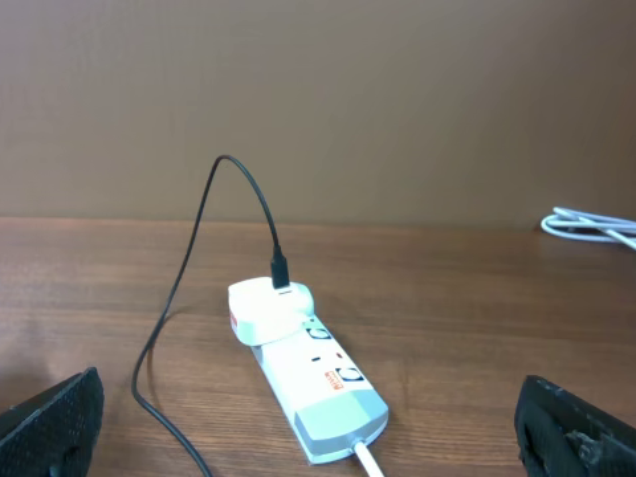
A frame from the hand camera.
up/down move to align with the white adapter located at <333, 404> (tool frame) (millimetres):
down 158
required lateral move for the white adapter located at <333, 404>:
right
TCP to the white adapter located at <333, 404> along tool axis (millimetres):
151
